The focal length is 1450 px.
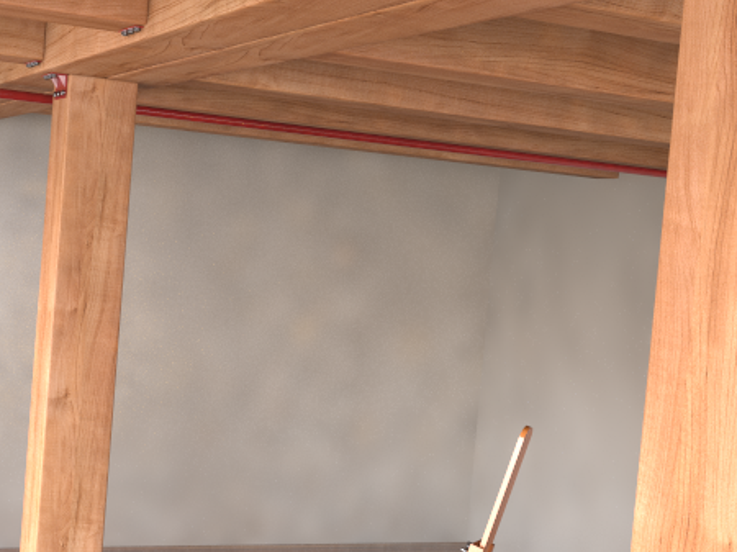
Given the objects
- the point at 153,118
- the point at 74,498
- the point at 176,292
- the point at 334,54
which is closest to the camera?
the point at 334,54

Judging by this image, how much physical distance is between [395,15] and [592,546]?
764 cm

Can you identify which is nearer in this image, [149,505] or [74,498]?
[74,498]

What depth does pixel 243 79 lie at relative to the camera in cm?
639

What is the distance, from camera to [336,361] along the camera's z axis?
11.8 meters

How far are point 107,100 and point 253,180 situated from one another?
528 centimetres

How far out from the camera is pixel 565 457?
36.6 ft

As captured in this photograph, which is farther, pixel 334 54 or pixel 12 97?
pixel 12 97

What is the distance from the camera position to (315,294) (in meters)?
11.7

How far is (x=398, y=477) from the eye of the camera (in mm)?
12122

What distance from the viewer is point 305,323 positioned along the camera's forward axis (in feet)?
38.3

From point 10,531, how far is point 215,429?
1.74m

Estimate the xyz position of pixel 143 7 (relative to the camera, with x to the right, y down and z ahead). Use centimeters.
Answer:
(-72, -86, 468)

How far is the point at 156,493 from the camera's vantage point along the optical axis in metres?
11.2

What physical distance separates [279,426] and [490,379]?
189 cm

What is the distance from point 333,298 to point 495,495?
2.14 meters

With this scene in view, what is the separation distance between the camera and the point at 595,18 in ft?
12.6

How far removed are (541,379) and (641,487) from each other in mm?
9251

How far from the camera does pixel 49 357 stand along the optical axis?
609cm

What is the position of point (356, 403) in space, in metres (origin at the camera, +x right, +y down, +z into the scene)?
(-0.10, 1.05, 11.91)

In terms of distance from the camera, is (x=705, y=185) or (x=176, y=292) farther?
(x=176, y=292)

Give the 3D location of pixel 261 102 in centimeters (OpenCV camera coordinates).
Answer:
(-59, -95, 799)

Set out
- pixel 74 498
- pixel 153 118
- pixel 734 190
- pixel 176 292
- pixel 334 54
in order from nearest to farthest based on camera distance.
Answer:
pixel 734 190 → pixel 334 54 → pixel 74 498 → pixel 153 118 → pixel 176 292
